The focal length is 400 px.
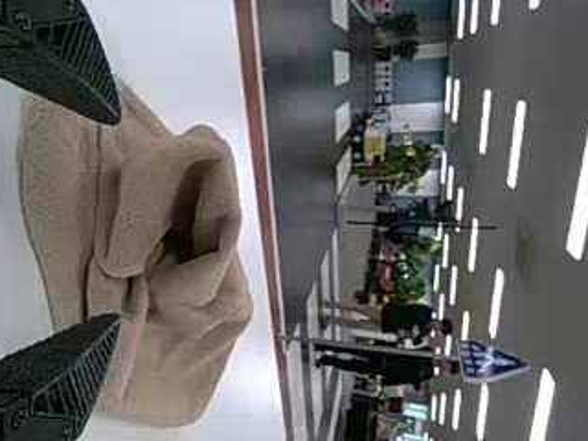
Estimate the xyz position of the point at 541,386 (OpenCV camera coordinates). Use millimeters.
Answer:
(2871, 1938, 4734)

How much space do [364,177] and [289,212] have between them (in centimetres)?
547.6

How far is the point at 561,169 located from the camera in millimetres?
4434

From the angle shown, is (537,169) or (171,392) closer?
(171,392)

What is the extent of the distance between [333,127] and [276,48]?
3.147 metres

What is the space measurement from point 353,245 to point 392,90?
598.1 centimetres

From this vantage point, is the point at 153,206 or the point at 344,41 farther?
the point at 344,41

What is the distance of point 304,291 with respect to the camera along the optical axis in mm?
4671

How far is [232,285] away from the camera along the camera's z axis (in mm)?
402

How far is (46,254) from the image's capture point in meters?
0.254

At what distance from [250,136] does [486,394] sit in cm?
666.2

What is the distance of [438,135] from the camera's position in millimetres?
12117

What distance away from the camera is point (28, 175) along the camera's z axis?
240 mm

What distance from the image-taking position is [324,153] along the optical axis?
18.689 feet

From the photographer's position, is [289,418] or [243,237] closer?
[243,237]

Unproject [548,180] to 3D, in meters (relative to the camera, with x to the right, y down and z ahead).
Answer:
(2.987, -0.466, 4.784)

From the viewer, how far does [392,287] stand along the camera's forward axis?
1147.9 cm

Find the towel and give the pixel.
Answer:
[179, 265]
